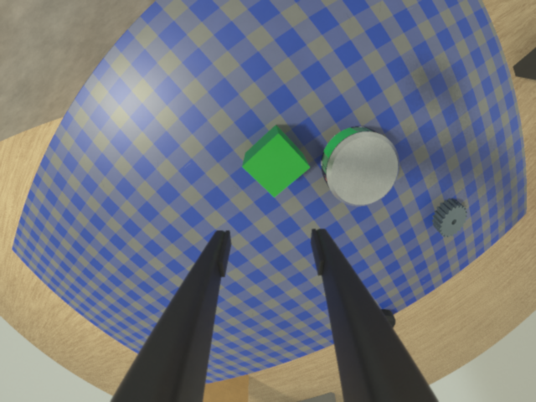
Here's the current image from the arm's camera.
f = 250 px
by how far is the block seen at (275,162) above or below the gripper axis in the wrist cam image
(in centimeters)
0.2 cm up.
Are my fingertips within 9 cm of the can seen at (359,166)?
A. Yes B. No
B.
Say whether the gear seen at (449,217) is left of the gripper.
A. No B. Yes
A.
Does the spot at pixel (221,305) appear on the left or right relative to the tool tip?
A. left B. right
A.
tcp to the gear seen at (449,217) along the approach axis, how far
A. 14.2 cm B. 20.9 cm
A.
